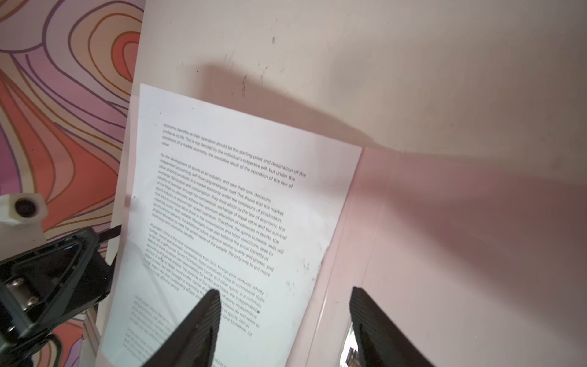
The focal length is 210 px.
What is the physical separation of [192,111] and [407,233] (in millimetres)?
190

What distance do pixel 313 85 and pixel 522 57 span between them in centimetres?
11.8

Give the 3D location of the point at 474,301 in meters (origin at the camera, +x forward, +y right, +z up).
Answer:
(0.110, 0.103, -0.060)

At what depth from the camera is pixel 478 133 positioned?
11.2cm

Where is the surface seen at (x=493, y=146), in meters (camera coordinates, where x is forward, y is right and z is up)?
(0.109, 0.112, 0.018)

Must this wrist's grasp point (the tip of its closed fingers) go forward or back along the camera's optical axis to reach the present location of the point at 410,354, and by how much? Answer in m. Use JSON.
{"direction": "back", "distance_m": 0.036}

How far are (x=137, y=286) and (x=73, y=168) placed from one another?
0.336 m

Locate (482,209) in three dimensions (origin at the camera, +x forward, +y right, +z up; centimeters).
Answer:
(11.0, 10.7, -1.3)

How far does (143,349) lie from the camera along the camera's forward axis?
228 millimetres

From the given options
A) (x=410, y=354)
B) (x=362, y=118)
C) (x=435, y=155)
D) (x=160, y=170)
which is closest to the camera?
(x=410, y=354)

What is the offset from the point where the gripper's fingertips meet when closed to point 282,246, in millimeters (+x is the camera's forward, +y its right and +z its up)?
(72, 0, 3)

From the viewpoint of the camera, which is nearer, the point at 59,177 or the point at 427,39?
the point at 427,39

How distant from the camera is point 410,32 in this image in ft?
0.437

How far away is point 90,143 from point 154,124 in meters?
0.342

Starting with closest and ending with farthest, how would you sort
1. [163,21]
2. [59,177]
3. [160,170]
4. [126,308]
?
[160,170]
[126,308]
[163,21]
[59,177]

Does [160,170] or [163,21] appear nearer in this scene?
[160,170]

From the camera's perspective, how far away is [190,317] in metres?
0.076

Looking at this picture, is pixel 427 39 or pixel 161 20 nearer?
pixel 427 39

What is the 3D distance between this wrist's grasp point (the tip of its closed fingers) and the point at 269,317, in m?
0.098

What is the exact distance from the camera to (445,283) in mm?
117

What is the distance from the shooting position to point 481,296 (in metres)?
0.109

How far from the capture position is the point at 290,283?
16.6 centimetres

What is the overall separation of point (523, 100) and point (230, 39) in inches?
9.82

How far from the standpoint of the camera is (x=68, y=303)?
7.61 inches

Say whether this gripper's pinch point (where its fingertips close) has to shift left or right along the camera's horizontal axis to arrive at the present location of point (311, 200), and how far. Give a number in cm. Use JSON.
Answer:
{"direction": "right", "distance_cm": 2.2}

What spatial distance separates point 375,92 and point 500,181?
3.32 inches

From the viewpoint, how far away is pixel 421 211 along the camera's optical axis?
0.126 m
